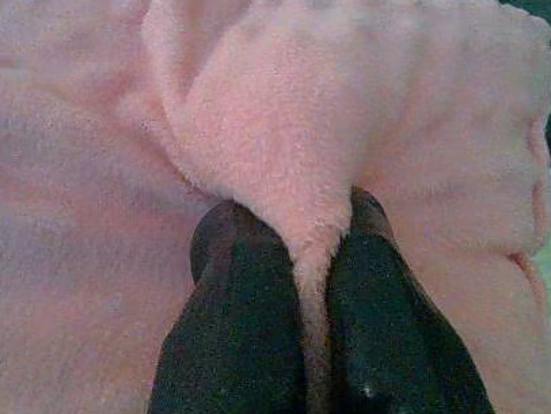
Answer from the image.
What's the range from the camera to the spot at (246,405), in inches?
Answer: ~2.3 inches
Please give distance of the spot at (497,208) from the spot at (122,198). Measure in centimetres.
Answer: ~8.6 centimetres
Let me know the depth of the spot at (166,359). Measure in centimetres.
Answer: ~6.5 centimetres
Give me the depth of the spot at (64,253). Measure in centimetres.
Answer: ~9.3 centimetres
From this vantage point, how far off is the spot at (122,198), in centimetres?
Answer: ~10.1 centimetres
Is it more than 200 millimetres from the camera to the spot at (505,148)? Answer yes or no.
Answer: no
